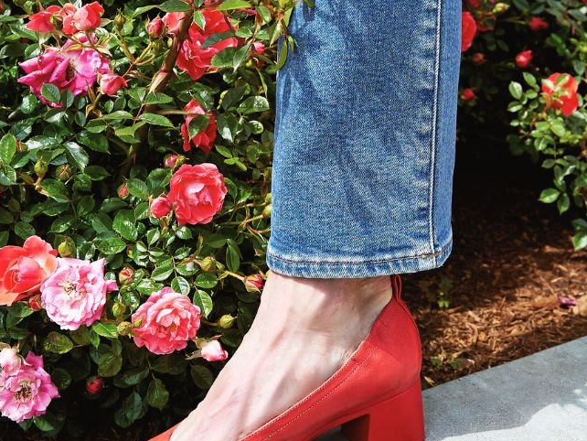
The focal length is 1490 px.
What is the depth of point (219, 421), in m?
0.900
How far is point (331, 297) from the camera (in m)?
0.916
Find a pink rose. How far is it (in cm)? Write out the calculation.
Position in the image: (63, 70)
Edges: (16, 78), (106, 62)
Span in the image = sqrt((106 - 16)**2 + (78 - 62)**2) = 91 px
Real span ~ 6.0 cm
Depth = focal length * real span / span in the image = 1490 * 6.0 / 91 = 98.2 cm
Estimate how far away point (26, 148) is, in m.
0.980
